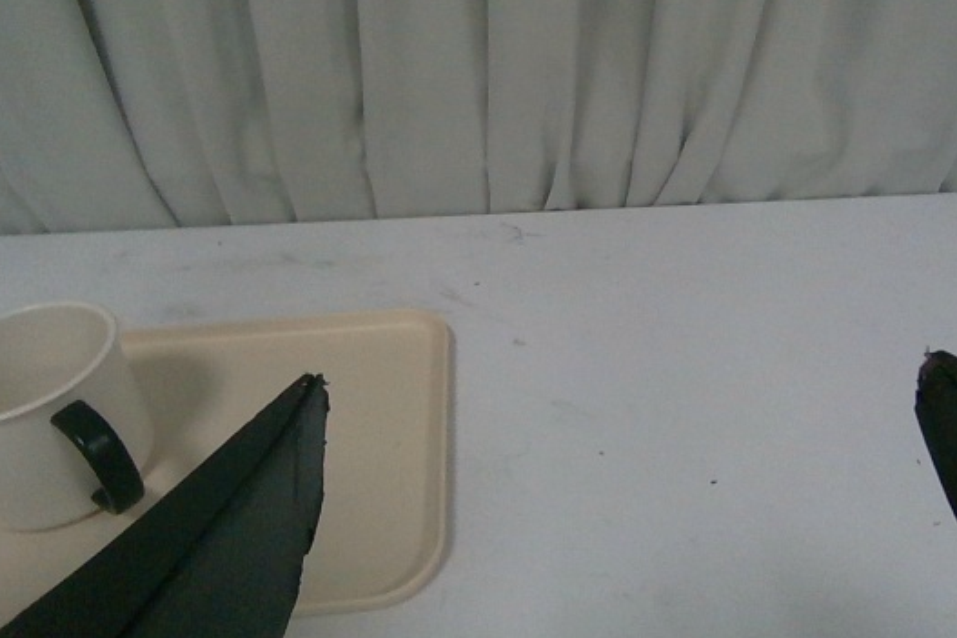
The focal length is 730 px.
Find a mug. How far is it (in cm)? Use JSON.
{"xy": [33, 409], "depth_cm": 33.7}
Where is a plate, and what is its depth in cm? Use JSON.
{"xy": [376, 444], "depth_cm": 42.5}
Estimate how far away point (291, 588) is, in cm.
9.1
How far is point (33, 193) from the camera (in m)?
0.610
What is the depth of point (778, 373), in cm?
47.3
